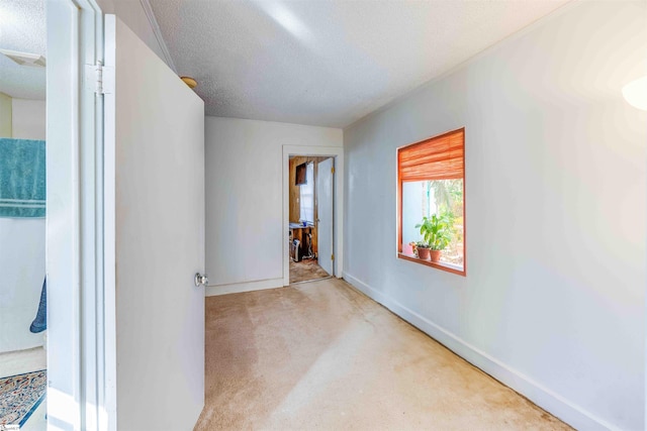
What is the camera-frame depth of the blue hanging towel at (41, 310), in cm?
109.6
